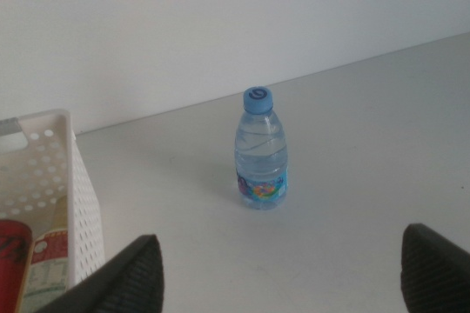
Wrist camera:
The approach-axis offset between the TCP and the yellow-labelled bottle near (51, 262) is 8.0 inches.
Getting the TCP in line with the yellow-labelled bottle near (51, 262) takes 8.1 inches to the left and 5.8 inches down.
